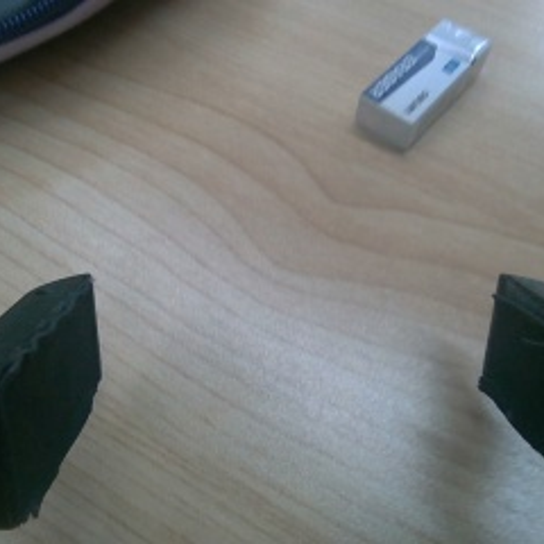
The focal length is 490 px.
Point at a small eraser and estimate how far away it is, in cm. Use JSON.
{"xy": [418, 87], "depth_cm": 13.3}
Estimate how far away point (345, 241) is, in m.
0.125
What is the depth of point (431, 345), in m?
0.111
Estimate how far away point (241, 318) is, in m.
0.116
